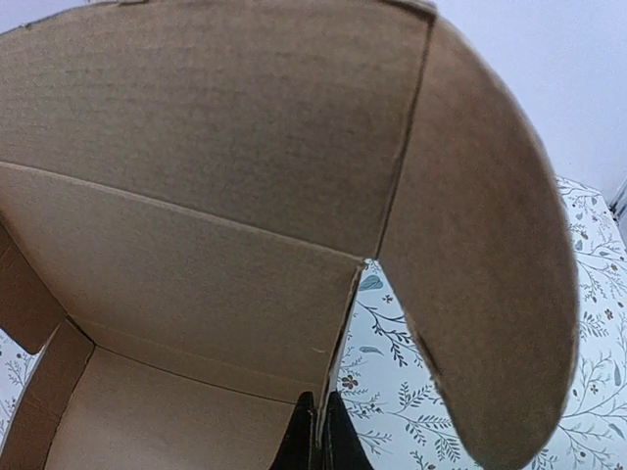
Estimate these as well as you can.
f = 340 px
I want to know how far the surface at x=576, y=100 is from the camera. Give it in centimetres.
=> Roughly 42 centimetres.
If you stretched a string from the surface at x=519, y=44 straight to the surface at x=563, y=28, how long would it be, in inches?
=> About 3 inches.
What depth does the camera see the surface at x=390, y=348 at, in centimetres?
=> 31 centimetres from the camera.
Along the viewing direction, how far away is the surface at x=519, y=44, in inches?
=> 16 inches.
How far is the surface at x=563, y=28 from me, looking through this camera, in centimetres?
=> Its depth is about 35 centimetres.
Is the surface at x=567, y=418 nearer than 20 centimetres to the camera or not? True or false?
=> false
